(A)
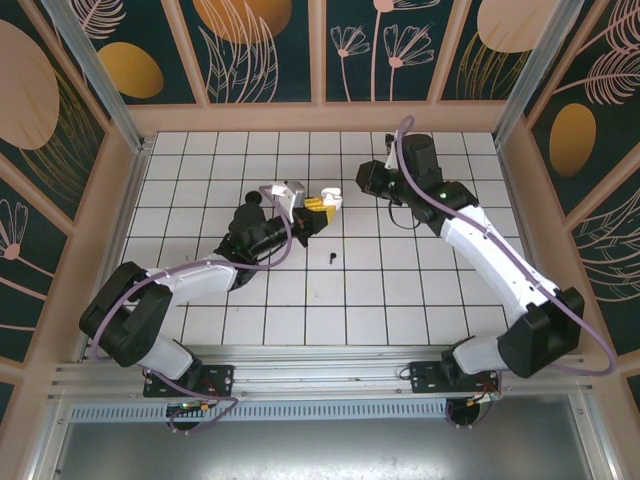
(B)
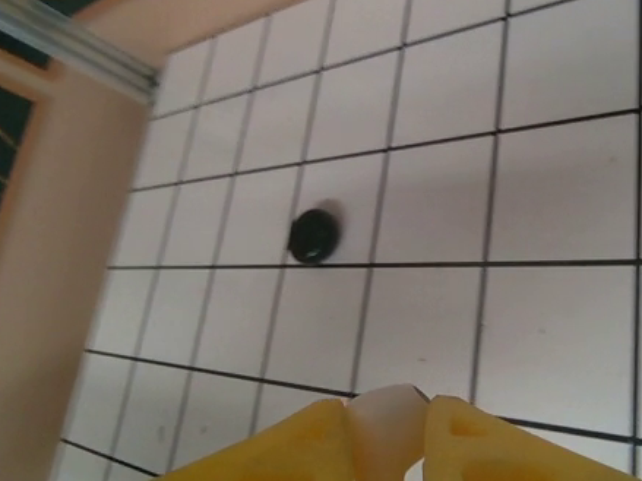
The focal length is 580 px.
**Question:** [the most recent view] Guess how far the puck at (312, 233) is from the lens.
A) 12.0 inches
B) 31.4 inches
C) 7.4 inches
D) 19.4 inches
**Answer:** D

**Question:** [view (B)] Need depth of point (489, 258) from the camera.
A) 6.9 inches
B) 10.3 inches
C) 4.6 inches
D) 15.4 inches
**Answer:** D

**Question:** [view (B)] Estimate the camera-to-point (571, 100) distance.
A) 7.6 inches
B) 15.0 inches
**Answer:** B

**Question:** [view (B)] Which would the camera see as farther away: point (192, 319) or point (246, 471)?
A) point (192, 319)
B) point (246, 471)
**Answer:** A

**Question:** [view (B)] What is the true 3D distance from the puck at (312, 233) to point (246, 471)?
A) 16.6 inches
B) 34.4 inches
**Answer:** A

